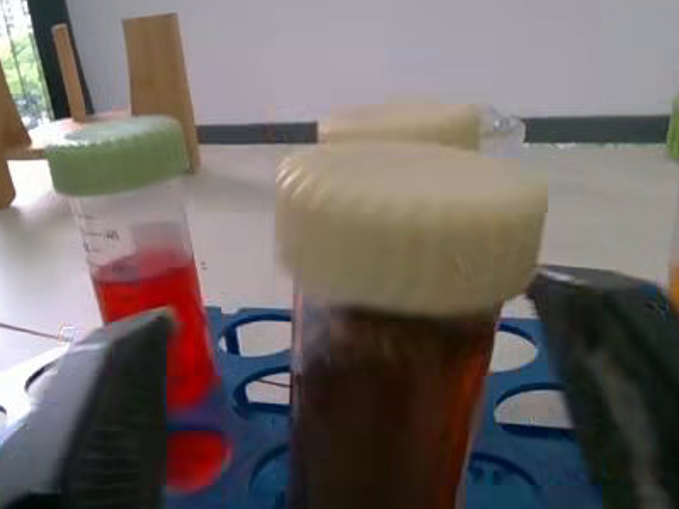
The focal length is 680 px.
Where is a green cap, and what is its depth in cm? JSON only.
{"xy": [123, 154], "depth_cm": 15.7}
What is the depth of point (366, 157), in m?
0.090
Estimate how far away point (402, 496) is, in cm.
9.4
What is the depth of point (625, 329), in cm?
7.6
